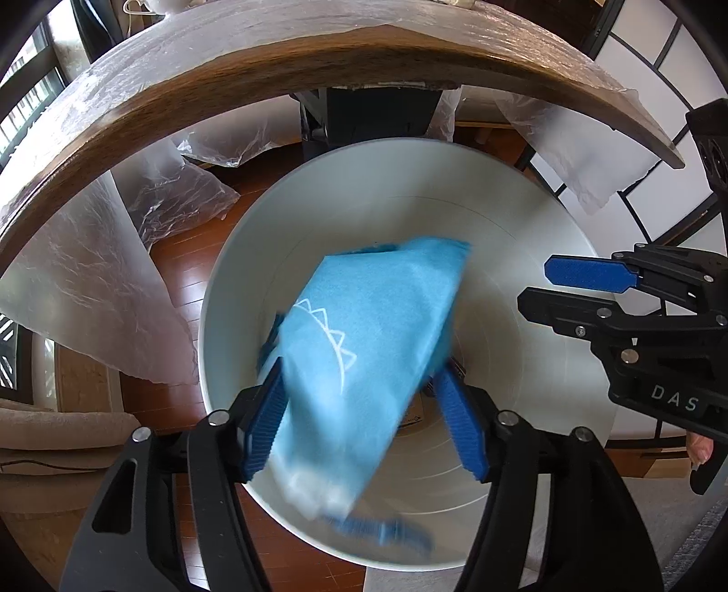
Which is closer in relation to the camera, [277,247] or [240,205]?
[277,247]

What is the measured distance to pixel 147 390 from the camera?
0.700 metres

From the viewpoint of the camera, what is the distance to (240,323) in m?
0.154

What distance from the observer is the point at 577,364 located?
16.6cm

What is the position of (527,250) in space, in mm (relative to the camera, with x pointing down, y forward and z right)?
(-42, 206, 140)

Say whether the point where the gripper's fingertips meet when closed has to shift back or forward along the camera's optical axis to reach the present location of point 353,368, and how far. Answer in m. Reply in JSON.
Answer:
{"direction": "back", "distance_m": 0.050}

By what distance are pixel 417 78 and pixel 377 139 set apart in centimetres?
10.0

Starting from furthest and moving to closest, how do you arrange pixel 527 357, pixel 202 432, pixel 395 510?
pixel 527 357 → pixel 395 510 → pixel 202 432

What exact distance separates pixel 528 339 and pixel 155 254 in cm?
120.8

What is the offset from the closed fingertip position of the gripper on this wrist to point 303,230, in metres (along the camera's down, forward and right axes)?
(-0.083, 0.057, -0.040)

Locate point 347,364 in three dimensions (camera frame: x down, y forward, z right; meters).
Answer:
(0.019, 0.081, -0.004)

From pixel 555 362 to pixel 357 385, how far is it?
0.199 m

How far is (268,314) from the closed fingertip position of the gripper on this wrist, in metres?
0.089

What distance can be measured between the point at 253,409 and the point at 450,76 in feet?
0.441

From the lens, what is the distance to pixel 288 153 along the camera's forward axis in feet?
3.467

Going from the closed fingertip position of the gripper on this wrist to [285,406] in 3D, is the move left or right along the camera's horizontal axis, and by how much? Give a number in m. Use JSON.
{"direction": "left", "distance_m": 0.028}

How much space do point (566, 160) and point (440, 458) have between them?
0.460 meters

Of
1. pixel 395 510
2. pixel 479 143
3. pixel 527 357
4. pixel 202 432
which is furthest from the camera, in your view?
pixel 479 143

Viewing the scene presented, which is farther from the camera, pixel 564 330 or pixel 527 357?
pixel 527 357

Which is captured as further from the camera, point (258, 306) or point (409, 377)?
point (258, 306)

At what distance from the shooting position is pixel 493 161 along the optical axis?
0.584 feet

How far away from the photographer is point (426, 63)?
70 millimetres

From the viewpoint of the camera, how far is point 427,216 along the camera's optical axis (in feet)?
0.724

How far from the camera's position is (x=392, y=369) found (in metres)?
0.078

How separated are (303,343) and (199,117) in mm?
82

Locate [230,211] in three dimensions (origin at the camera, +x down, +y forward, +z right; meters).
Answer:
(-0.342, 0.967, -0.507)

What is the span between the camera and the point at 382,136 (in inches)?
6.76
